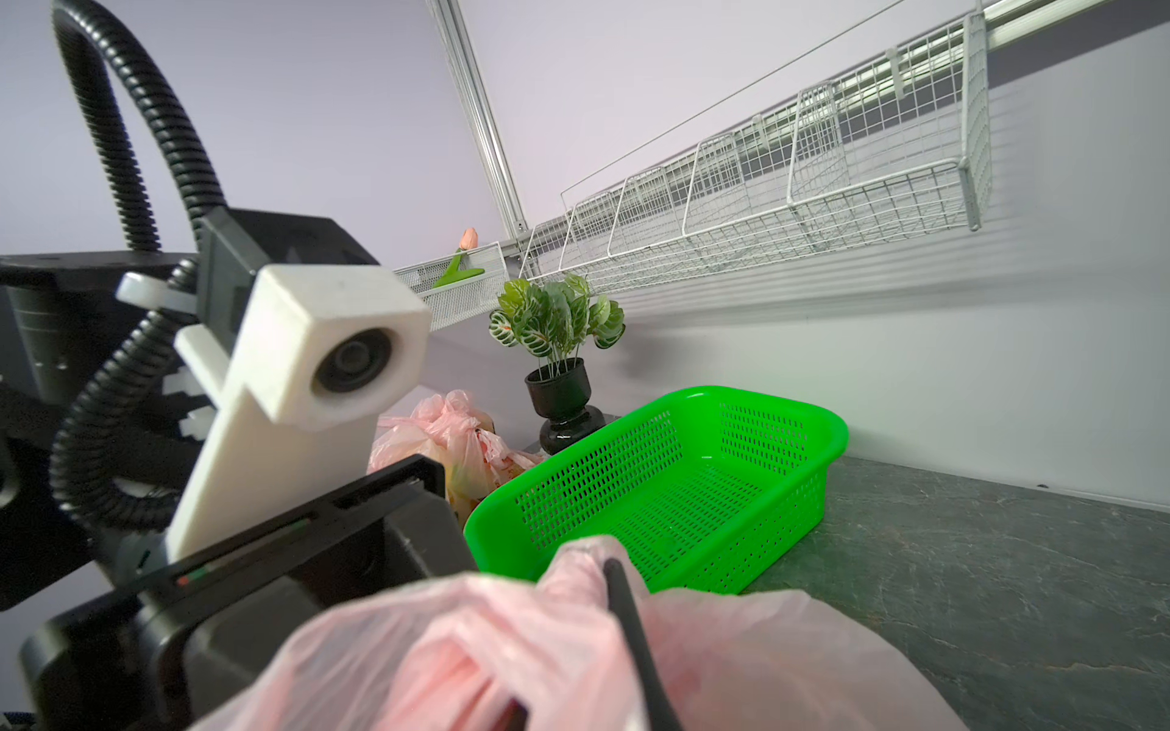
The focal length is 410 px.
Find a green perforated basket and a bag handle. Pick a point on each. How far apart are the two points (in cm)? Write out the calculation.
Green perforated basket: at (696, 480), depth ≈ 54.7 cm
Bag handle: at (506, 646), depth ≈ 6.7 cm
Difference in the image plane ≈ 19.3 cm
Depth difference = 54.7 - 6.7 = 48.0 cm
Straight-line distance = √(difference in the image plane² + depth difference²) = √(19.3² + 48.0²) = 51.7 cm
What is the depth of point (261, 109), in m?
0.630
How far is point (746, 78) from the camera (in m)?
0.460
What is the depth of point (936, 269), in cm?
40.6
